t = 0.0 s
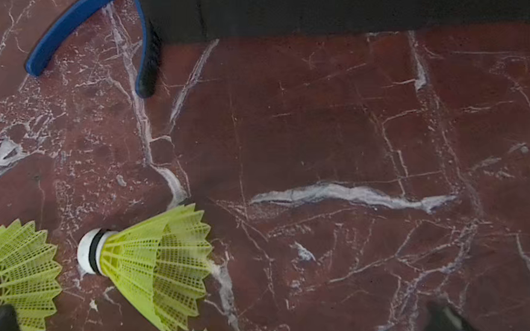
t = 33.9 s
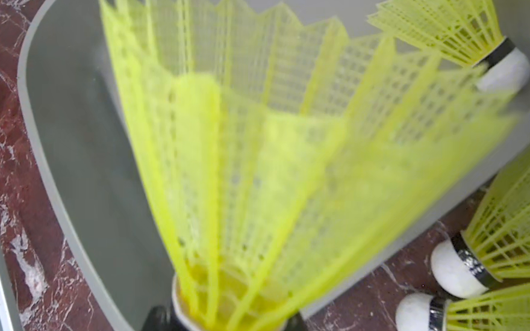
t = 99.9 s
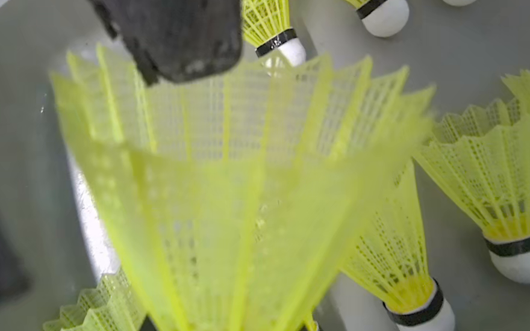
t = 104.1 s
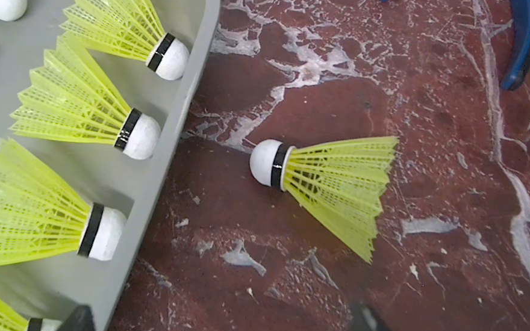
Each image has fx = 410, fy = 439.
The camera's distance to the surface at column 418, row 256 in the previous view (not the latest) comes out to 20 cm.
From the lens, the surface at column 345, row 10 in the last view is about 31 cm away.
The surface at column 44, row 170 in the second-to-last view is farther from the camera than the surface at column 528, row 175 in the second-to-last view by 4 cm.
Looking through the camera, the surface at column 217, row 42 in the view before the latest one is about 5 cm away.
